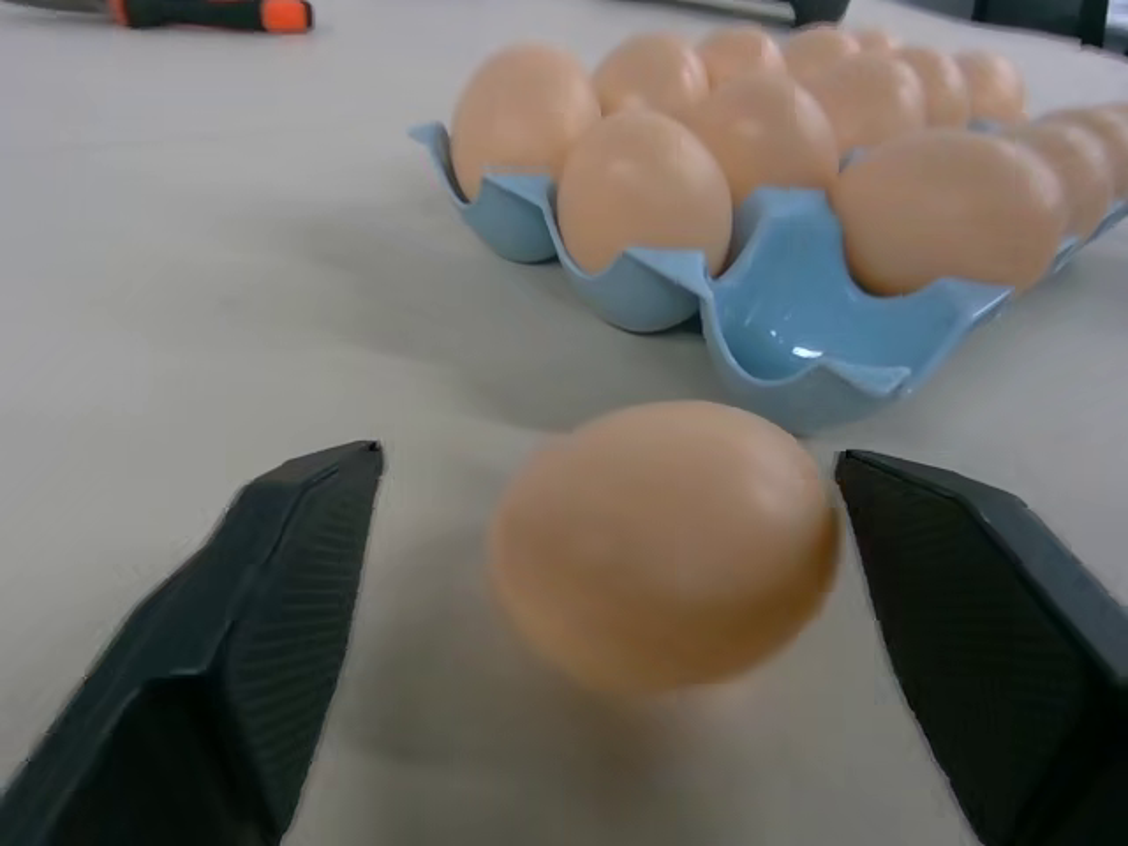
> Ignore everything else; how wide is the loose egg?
4.6 cm
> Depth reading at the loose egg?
8.0 cm
